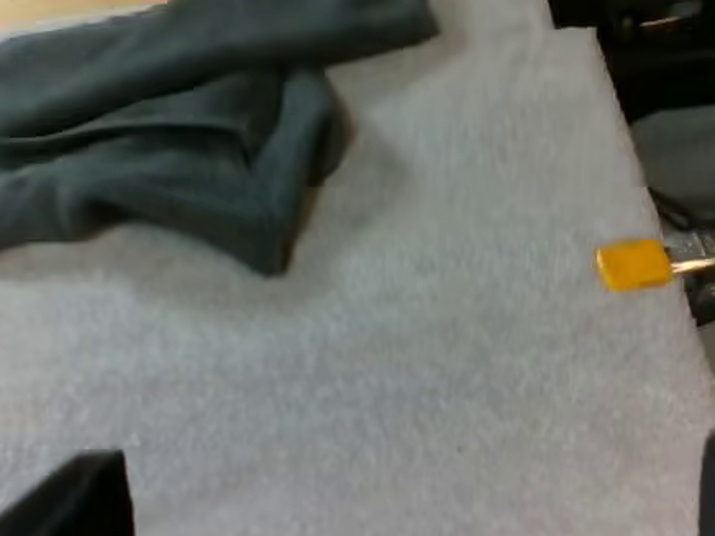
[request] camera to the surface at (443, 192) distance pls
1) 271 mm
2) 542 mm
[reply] 2)
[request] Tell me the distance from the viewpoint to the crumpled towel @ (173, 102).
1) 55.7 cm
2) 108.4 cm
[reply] 1)
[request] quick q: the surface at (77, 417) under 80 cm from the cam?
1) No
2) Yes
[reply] 2)
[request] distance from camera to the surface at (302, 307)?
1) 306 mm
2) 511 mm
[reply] 2)
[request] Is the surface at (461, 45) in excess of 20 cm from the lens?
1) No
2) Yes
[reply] 2)
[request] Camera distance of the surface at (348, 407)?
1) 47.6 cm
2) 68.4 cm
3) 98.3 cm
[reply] 1)
